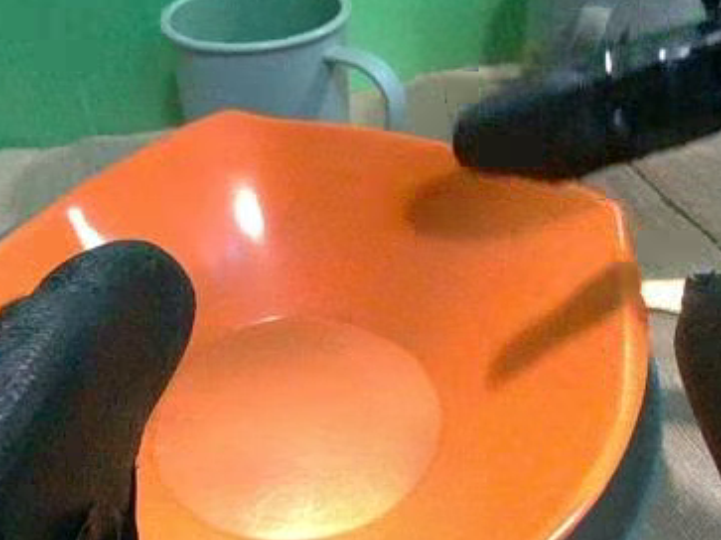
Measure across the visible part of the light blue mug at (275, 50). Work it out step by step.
Real span: about 8.2 cm
Opposite edges: (178, 46), (376, 56)
Span in the image = sqrt((376 - 178)^2 + (56 - 46)^2) = 198 px
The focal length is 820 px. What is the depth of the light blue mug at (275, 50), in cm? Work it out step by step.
Distance = focal length * real span / span in the image = 820 * 8.2 / 198 = 34.0 cm
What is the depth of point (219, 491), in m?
0.232
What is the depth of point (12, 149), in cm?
42.3
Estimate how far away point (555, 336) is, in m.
0.225
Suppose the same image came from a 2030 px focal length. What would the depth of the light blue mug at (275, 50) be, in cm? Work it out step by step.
Distance = focal length * real span / span in the image = 2030 * 8.2 / 198 = 84.1 cm
